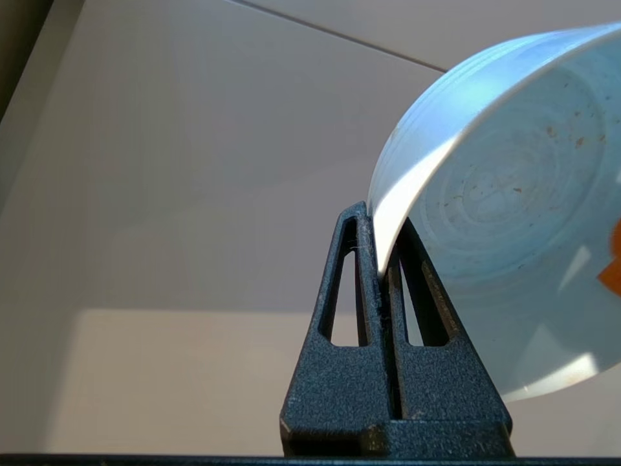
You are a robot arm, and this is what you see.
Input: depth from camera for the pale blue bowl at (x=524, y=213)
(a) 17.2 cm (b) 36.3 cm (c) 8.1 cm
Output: a
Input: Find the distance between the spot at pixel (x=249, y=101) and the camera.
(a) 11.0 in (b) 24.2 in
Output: a
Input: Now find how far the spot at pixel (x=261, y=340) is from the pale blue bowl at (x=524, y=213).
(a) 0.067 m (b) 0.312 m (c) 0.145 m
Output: c
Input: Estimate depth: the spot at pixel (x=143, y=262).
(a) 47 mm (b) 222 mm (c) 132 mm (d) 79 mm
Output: b
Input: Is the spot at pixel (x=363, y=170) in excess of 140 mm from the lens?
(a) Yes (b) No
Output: a
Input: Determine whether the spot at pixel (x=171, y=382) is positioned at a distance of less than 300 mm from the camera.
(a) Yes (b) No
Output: a
